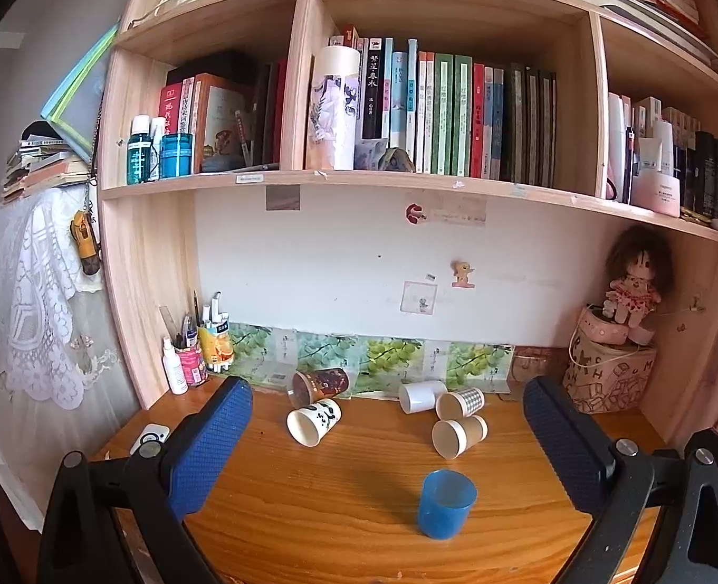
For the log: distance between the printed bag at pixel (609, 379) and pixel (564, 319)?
Approximately 189 millimetres
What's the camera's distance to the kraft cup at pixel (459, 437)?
Approximately 481 millimetres
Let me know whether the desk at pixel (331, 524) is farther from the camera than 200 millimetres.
Yes
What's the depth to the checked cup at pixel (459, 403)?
Approximately 570 millimetres
